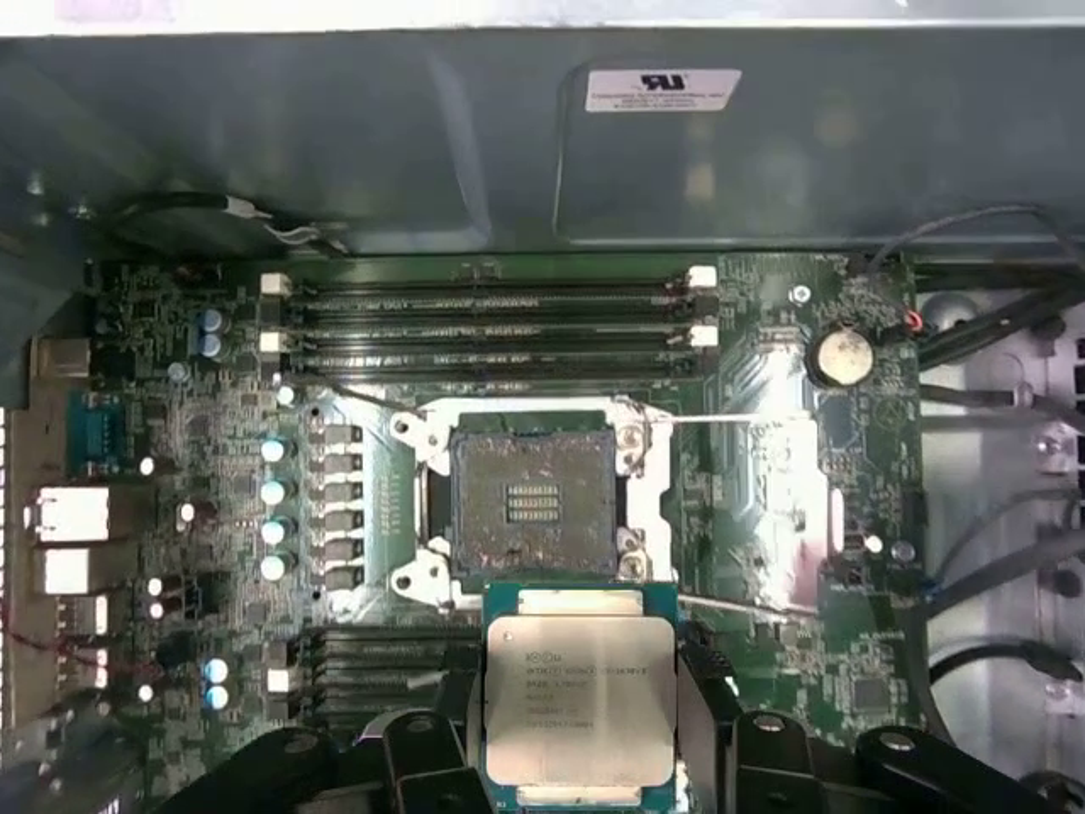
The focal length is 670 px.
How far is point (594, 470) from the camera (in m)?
0.240
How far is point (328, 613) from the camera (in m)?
0.244
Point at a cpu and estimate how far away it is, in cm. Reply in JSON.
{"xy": [578, 696], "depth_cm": 15.2}
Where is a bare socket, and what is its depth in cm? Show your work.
Location: (531, 499)
Edges: (416, 504), (662, 499)
Size in pixels = √((662 − 416)² + (504 − 499)²) = 246 px
True size ≈ 8.8 cm
Depth = focal length × true size / size in pixels = 670 × 8.8 / 246 = 24.0 cm
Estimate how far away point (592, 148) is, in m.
0.166
